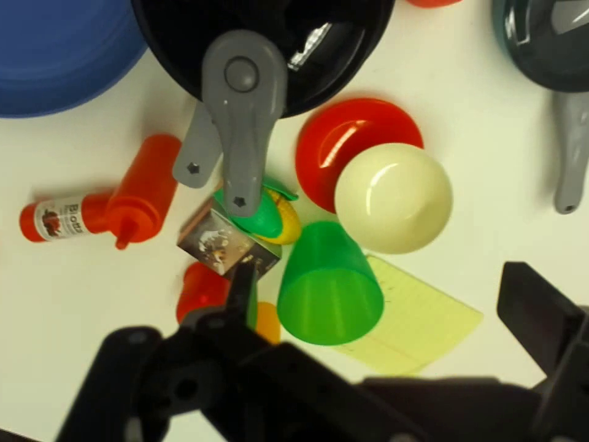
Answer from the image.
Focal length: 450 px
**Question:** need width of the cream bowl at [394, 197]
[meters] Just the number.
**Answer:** 0.081

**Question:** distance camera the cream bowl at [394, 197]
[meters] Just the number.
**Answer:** 0.335

